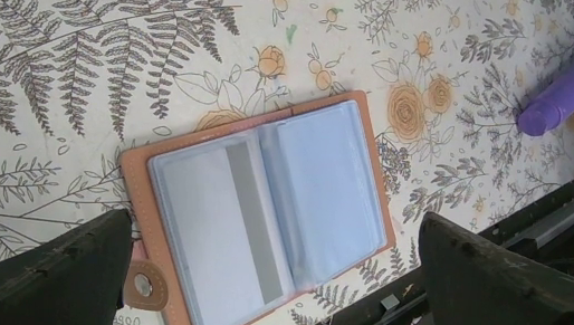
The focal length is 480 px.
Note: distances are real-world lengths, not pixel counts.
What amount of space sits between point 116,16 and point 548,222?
16.85 inches

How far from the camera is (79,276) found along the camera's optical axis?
0.111m

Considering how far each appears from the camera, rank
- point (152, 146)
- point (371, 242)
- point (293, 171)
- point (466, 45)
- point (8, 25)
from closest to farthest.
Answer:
point (8, 25) < point (152, 146) < point (293, 171) < point (371, 242) < point (466, 45)

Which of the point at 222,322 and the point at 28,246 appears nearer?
the point at 28,246

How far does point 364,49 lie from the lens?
31.5cm

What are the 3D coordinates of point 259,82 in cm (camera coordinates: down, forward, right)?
(-4.4, 26.5, -1.5)

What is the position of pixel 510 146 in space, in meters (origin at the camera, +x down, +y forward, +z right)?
(-0.014, 0.420, 0.194)

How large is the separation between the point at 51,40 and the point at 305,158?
0.453ft

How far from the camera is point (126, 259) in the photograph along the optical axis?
14.6cm

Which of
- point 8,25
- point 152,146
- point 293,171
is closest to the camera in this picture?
point 8,25

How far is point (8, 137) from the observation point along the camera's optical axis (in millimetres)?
191

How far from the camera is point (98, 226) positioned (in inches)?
4.93

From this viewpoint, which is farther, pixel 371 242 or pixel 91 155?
pixel 371 242

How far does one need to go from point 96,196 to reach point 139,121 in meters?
0.039

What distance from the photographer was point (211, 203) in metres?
0.236

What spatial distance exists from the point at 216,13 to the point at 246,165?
0.081 metres

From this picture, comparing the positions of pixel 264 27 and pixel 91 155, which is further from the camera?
pixel 264 27

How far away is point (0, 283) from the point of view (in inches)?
3.39

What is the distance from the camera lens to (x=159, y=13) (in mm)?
231

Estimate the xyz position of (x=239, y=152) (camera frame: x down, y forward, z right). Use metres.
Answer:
(-0.005, 0.247, -0.025)

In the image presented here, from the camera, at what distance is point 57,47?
20.3 centimetres

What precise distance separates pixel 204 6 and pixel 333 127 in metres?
0.099

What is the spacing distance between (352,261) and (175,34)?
16.2 centimetres
